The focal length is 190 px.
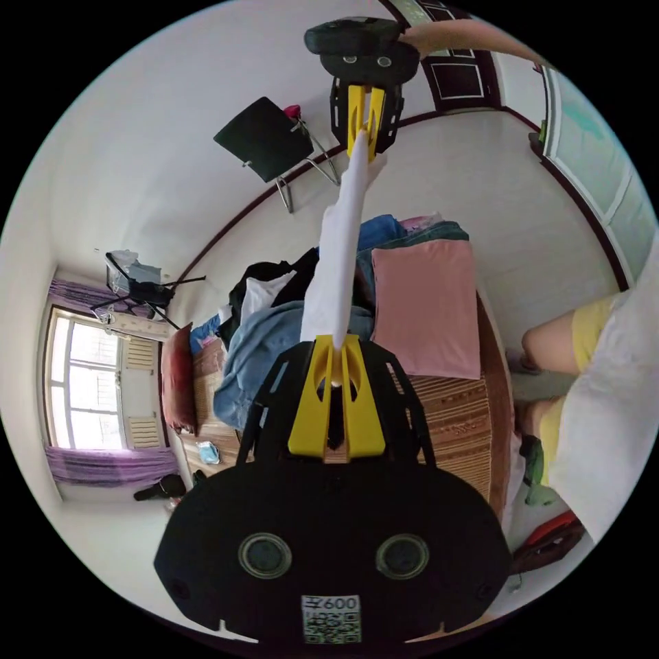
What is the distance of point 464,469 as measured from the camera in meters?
0.416

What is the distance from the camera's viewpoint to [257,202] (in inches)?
83.95

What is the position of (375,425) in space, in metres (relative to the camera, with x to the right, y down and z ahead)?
(0.016, 0.036, 0.070)

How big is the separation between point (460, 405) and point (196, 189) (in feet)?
10.378

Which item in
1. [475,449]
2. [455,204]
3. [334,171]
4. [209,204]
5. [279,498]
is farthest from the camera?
[209,204]

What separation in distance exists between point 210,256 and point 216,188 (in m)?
1.138

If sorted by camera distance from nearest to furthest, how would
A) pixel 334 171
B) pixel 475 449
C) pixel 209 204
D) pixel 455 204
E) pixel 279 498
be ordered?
pixel 279 498, pixel 475 449, pixel 455 204, pixel 334 171, pixel 209 204

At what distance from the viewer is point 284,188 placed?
6.098 ft

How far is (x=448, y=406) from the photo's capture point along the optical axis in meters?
0.467

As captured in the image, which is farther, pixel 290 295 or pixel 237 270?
pixel 237 270

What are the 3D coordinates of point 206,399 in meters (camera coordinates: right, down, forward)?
(-0.804, 0.405, 1.026)

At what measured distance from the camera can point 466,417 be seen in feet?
1.461

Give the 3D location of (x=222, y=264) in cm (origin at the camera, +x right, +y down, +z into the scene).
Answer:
(-152.8, -97.8, 230.7)

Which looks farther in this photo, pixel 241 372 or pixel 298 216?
pixel 298 216

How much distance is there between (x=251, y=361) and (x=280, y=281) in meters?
0.288

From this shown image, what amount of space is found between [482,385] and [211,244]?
3.694 m

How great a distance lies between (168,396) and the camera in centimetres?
106.3

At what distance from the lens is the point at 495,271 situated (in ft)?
3.048

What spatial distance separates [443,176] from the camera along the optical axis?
1.093 metres

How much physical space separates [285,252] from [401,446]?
6.235ft

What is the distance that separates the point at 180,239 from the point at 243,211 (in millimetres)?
1238

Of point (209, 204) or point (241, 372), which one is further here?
point (209, 204)

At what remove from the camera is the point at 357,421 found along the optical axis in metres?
0.072
